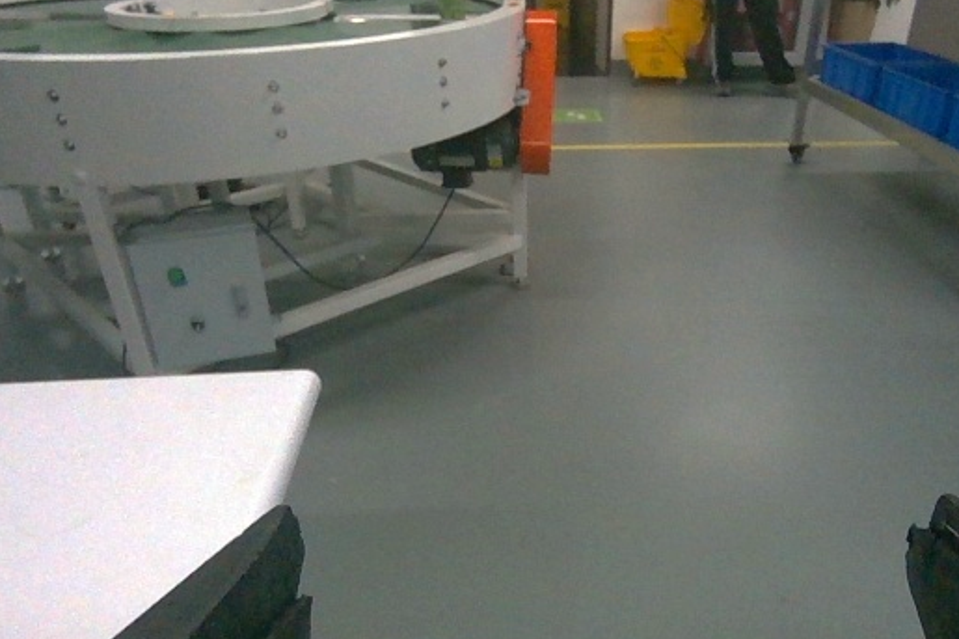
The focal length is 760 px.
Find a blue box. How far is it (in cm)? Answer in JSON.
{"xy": [931, 99], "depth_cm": 258.8}
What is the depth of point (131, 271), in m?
1.55
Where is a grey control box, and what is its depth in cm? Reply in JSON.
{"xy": [194, 261], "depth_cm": 160.2}
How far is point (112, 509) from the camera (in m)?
0.47
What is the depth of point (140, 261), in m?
1.55
